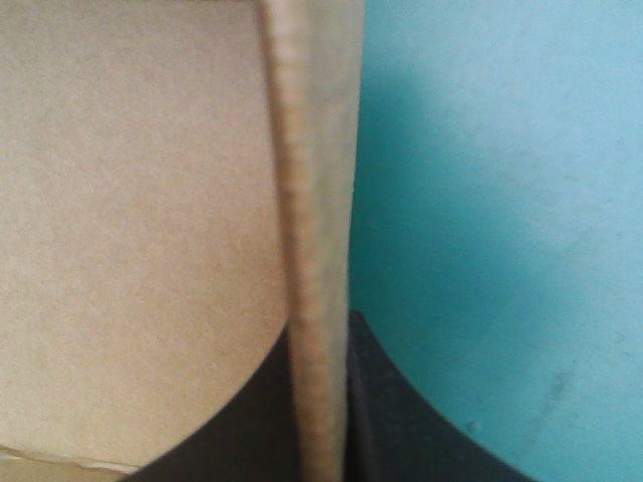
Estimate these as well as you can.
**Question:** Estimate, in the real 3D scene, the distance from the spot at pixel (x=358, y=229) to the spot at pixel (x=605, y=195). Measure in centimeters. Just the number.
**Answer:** 8.9

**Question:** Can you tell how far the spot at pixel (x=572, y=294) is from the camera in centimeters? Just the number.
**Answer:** 18.2

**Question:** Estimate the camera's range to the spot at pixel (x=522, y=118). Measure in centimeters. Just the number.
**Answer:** 17.9

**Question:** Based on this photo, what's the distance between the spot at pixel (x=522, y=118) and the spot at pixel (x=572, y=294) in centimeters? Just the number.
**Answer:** 6.6

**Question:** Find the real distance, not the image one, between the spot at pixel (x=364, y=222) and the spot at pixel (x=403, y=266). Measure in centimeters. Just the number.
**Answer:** 2.3

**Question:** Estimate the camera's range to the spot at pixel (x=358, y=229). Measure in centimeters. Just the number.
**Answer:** 20.0

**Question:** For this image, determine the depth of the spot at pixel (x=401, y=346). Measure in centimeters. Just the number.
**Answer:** 20.1

